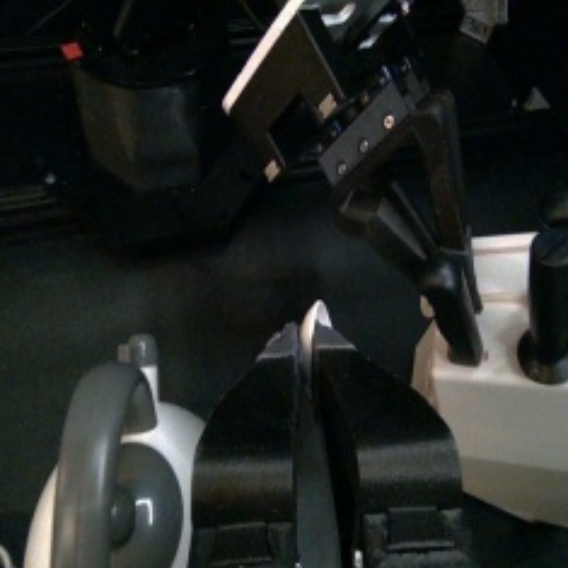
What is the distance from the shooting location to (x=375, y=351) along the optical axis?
0.29 meters

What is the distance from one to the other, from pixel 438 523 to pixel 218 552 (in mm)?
41

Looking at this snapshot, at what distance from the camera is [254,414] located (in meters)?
0.09

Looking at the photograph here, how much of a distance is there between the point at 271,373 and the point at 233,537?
0.04 metres

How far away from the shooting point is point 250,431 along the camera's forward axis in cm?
8.0

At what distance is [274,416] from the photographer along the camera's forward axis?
0.275ft

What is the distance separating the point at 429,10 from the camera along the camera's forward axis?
0.50 meters

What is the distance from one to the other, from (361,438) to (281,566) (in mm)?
24

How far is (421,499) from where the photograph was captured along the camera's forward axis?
0.232 ft

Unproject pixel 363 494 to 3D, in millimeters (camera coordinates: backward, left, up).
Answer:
(-71, -15, -30)

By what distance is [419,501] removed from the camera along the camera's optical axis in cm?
7.1

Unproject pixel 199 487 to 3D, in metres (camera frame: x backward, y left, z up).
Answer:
(-0.071, 0.016, -0.029)

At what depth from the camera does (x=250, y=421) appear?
82mm

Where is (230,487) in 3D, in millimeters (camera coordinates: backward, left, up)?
(-71, 10, -29)

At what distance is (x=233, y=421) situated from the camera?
8.2cm

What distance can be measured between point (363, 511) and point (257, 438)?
0.076 ft
